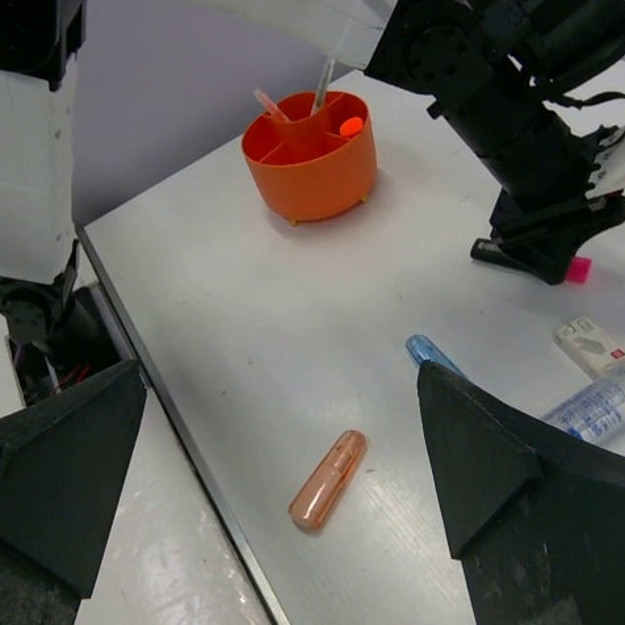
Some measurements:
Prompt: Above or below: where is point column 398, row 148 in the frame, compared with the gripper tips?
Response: above

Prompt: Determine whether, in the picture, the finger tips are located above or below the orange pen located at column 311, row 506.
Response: above

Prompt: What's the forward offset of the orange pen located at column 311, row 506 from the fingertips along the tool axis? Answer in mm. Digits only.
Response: 52

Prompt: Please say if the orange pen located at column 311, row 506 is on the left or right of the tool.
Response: right

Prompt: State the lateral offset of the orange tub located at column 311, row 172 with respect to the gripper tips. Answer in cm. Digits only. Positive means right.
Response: +1.7

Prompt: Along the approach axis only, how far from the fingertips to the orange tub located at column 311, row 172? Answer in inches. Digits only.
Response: 14.7

